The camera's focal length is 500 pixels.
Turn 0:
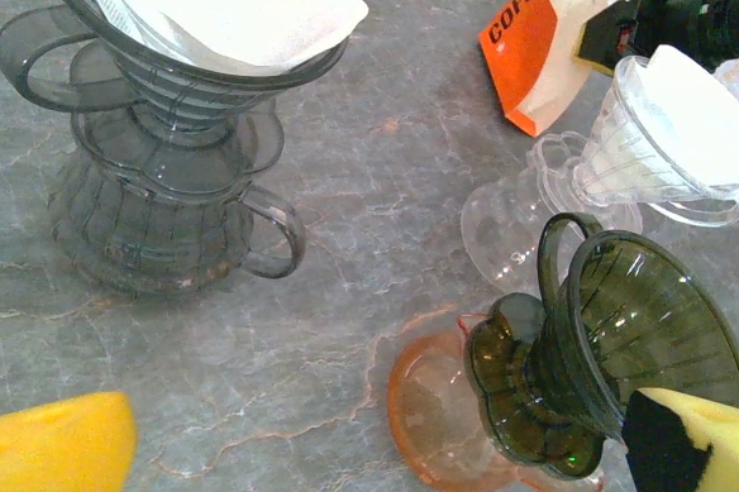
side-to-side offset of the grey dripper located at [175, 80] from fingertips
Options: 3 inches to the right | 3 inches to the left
3 inches to the left
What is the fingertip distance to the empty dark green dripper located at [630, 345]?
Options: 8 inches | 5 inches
8 inches
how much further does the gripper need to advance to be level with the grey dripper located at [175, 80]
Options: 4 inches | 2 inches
4 inches
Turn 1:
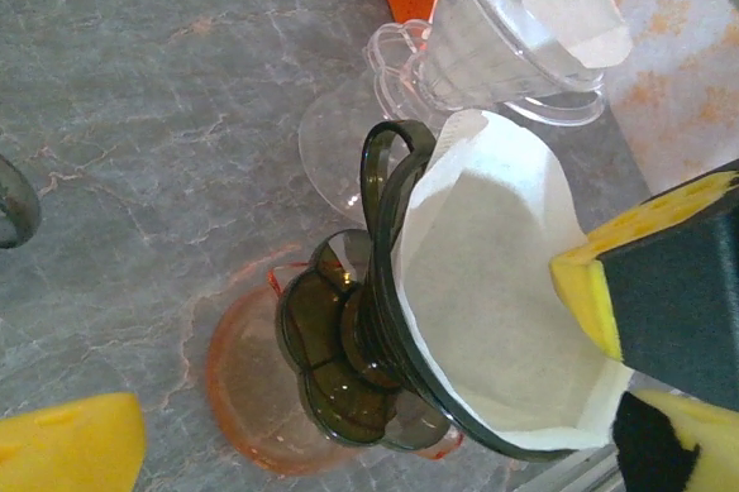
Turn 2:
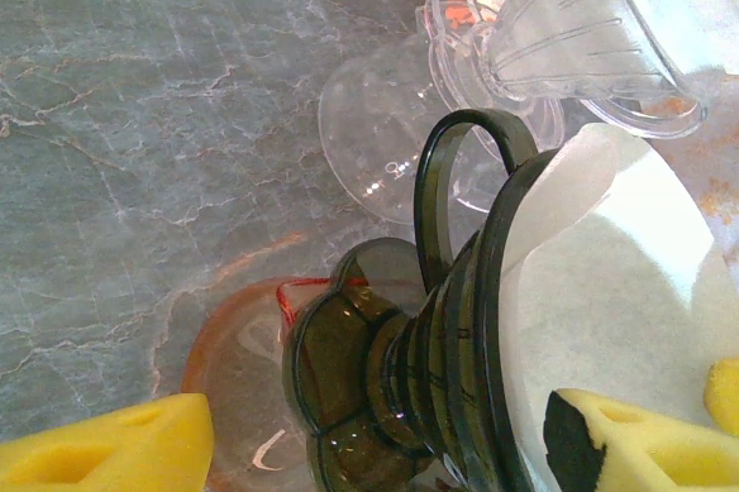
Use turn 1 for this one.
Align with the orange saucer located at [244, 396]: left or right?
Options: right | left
left
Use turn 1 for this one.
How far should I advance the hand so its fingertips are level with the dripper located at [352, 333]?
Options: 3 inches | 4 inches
4 inches
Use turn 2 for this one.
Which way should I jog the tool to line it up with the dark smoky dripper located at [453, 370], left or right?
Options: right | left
right
